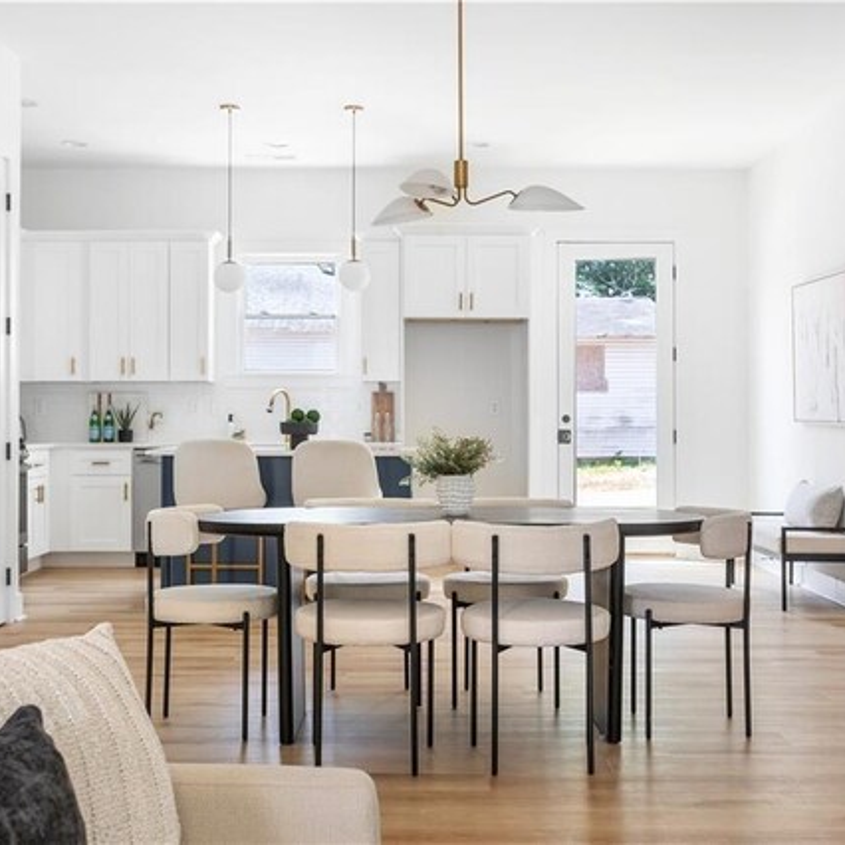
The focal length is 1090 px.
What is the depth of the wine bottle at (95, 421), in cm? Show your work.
Endpoints: (96, 394), (96, 443)
Physical size ≈ 38.6 cm
Apparent size = 443 - 394 = 49 px
Distance from the camera = focal length × physical size / apparent size = 1090 × 38.6 / 49 = 858.7 cm
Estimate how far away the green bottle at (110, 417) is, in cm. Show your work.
Endpoints: (110, 392), (109, 443)
Physical size ≈ 39.6 cm
Apparent size = √((110 - 109)² + (443 - 392)²) = 51 px
Distance from the camera = focal length × physical size / apparent size = 1090 × 39.6 / 51 = 846.4 cm
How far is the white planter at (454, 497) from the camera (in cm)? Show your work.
Endpoints: (455, 474), (455, 516)
Physical size ≈ 16.3 cm
Apparent size = 516 - 474 = 42 px
Distance from the camera = focal length × physical size / apparent size = 1090 × 16.3 / 42 = 423.0 cm
